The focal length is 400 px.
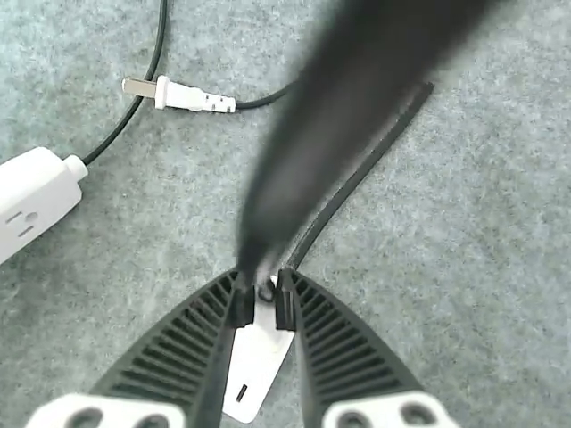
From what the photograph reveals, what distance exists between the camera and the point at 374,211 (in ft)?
0.65

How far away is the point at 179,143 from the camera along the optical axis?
0.20 m

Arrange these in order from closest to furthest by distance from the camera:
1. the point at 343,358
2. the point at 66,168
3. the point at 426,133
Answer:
the point at 343,358
the point at 66,168
the point at 426,133

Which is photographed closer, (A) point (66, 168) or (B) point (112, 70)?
(A) point (66, 168)

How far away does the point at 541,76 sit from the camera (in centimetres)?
22.0

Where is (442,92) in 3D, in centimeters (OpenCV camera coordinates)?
(8.0, -6.6, 21.6)

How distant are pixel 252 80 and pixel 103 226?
0.347ft

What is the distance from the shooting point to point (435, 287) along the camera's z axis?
189 millimetres

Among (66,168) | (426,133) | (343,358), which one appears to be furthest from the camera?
(426,133)

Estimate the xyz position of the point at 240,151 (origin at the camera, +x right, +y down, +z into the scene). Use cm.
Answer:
(-2.7, -3.2, 20.5)

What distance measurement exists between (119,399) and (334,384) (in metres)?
0.04

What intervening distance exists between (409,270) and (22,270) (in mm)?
180

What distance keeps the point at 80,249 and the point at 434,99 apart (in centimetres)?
19.4

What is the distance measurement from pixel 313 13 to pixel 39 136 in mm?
160

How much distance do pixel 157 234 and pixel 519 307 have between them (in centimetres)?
17.3

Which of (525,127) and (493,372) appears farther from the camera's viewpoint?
(525,127)

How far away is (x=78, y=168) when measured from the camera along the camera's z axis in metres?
0.18

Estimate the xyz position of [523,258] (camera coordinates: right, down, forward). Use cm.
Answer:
(11.0, 2.1, 19.4)

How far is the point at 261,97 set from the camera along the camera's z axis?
21.3 cm

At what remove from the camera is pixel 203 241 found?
192 millimetres

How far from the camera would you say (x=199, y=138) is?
206mm

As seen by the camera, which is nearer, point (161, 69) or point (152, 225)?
point (152, 225)

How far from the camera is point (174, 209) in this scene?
196 millimetres
